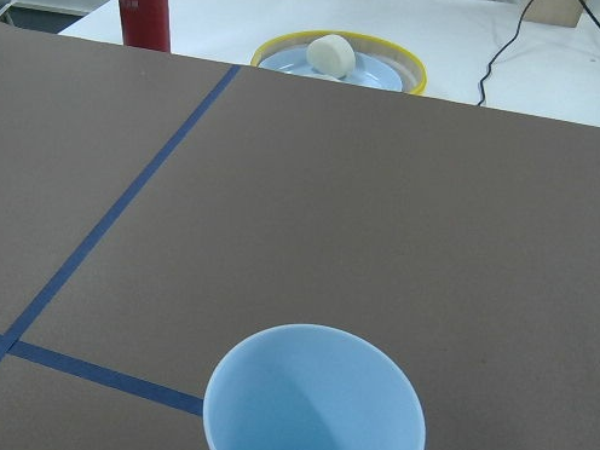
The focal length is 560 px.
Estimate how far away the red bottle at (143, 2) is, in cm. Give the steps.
Real size ≈ 6.1 cm
Opposite edges: (119, 4), (167, 2)
Size in the image = √((167 − 119)² + (4 − 2)²) = 48 px
Depth = focal length × real size / size in the image = 560 × 6.1 / 48 = 71.2 cm
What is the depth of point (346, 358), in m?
0.226
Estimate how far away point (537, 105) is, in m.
0.773
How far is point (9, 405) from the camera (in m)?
0.290
